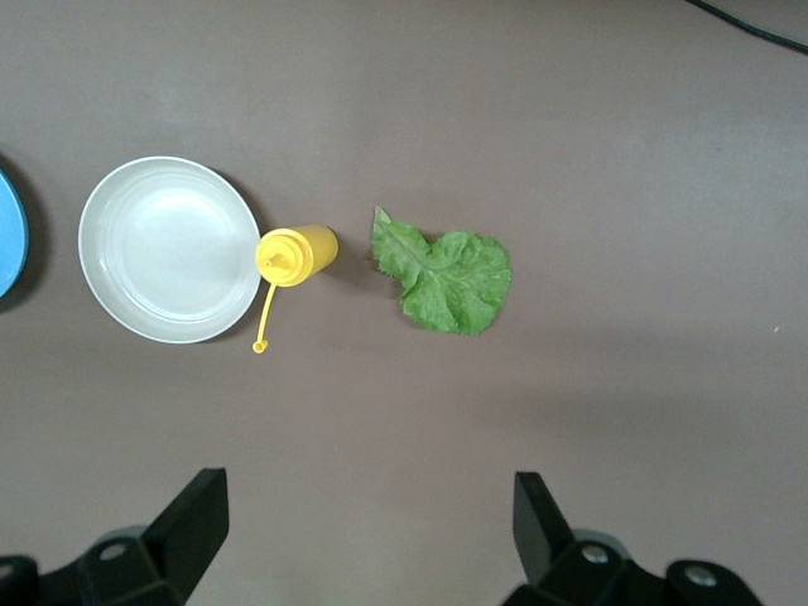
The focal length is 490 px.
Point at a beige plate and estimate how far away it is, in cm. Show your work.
Pixel: (172, 249)
Endpoints: (169, 157), (169, 342)
Size in the image = 342 - 157 = 185 px
Real size ≈ 19.7 cm
Depth = focal length · real size / size in the image = 490 · 19.7 / 185 = 52.2 cm
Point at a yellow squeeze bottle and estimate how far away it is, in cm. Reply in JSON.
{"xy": [297, 253], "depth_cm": 38.6}
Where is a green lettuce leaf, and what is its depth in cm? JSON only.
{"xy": [445, 282], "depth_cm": 52.4}
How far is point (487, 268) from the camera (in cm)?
52.3
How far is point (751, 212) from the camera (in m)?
0.508
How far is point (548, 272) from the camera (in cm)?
52.8
